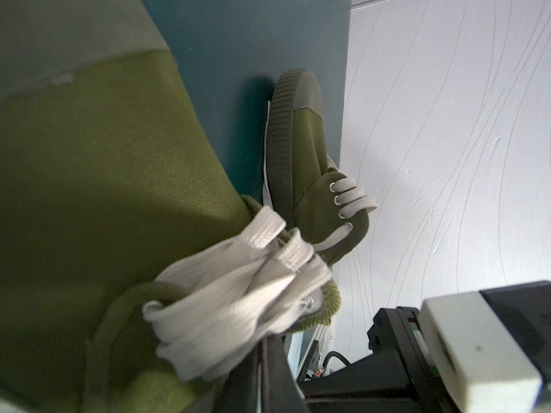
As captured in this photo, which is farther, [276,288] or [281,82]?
[281,82]

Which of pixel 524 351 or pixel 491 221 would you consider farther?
pixel 491 221

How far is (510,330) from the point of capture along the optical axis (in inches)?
3.57

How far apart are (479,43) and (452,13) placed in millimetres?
79

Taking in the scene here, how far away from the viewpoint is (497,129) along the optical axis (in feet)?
1.636

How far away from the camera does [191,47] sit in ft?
0.421

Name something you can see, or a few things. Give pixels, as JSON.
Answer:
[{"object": "laces", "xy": [234, 303]}]

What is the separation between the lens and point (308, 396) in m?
0.142

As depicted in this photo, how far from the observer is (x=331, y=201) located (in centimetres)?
21.4

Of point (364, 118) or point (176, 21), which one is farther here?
point (364, 118)

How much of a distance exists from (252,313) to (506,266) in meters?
0.681

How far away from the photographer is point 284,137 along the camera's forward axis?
0.207 metres

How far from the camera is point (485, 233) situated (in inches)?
21.17

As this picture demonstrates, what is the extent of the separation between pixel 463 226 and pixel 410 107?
27.7 cm

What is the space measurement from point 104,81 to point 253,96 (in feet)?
0.494

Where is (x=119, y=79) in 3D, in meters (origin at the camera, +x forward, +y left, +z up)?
(0.064, 0.046, 0.035)

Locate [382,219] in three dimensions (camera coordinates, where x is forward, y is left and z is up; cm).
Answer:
(62.2, -27.2, -3.0)

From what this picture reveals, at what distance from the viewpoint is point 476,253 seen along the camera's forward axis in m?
0.552
